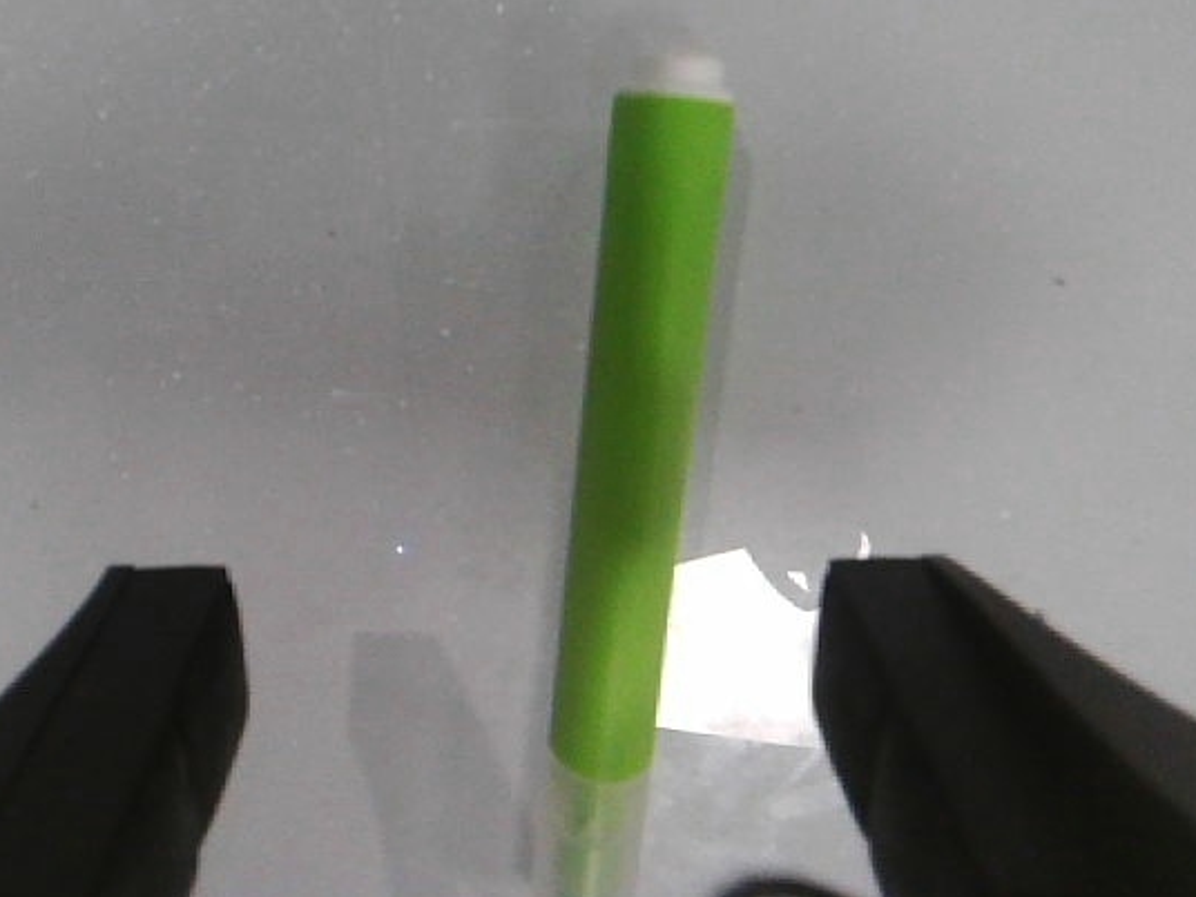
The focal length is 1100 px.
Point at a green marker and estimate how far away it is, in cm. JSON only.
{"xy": [672, 128], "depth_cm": 13.5}
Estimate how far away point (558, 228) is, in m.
0.154
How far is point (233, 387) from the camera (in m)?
0.161
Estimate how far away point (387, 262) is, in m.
0.156
